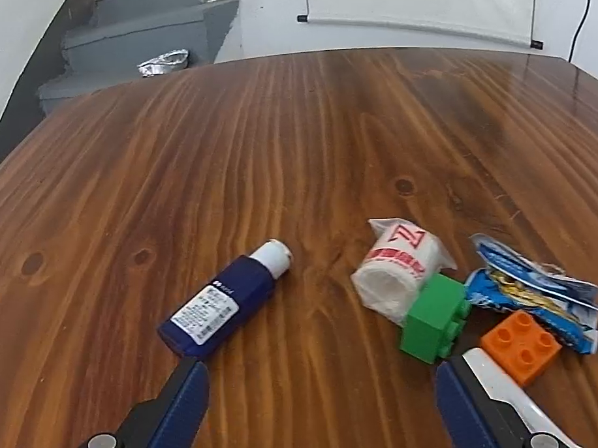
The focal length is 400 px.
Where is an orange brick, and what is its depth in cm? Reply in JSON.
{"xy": [519, 345], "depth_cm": 17.5}
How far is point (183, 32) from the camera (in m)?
1.20
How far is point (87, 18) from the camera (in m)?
1.49
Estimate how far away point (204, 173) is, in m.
0.34
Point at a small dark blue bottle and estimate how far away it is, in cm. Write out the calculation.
Pixel: (236, 292)
Opposite edges: (212, 279), (247, 318)
Span in pixels = √((247 - 212)² + (318 - 279)²) = 52 px
Physical span ≈ 2.9 cm
Depth = focal length × physical span / span in pixels = 400 × 2.9 / 52 = 22.3 cm
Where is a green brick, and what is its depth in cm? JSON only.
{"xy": [436, 319], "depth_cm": 17.7}
